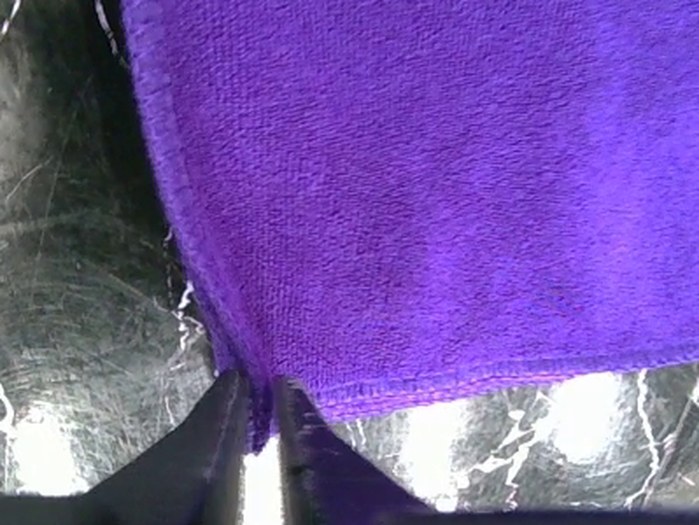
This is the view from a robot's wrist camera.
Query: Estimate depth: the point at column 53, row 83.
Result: 11.6 cm.
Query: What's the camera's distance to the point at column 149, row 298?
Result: 14.4 cm.
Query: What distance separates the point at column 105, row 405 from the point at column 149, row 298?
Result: 3.1 cm.
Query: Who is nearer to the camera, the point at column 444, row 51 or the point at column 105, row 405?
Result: The point at column 444, row 51.
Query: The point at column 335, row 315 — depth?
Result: 15.3 cm.
